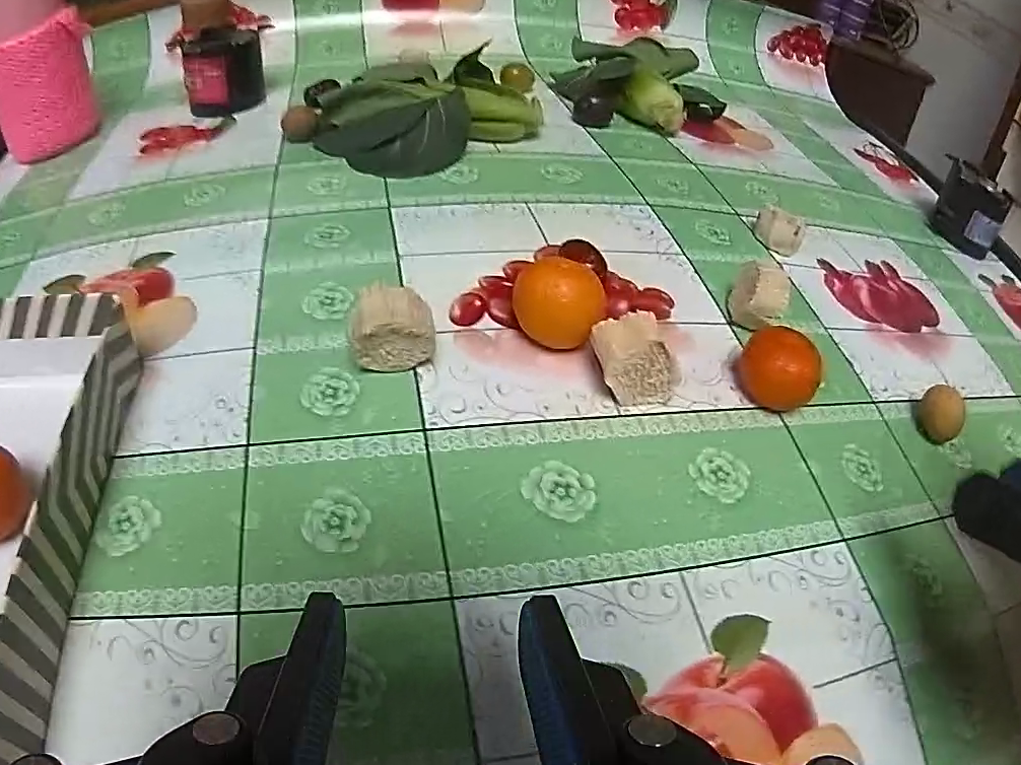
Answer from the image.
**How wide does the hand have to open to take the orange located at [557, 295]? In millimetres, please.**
32 millimetres

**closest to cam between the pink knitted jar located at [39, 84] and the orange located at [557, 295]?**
the orange

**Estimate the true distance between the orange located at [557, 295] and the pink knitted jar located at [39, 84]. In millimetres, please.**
382 millimetres

